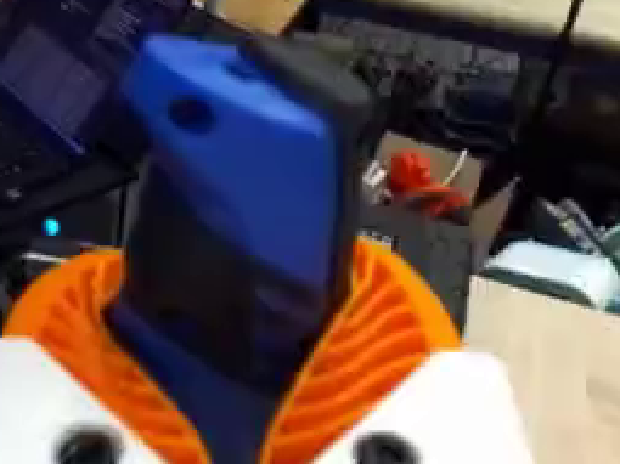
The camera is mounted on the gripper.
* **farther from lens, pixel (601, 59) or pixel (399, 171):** pixel (601, 59)
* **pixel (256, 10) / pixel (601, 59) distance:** 0.77m
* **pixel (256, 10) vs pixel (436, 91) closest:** pixel (256, 10)
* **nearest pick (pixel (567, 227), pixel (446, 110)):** pixel (567, 227)
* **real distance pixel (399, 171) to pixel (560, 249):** 0.23m
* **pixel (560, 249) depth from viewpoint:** 1.05m
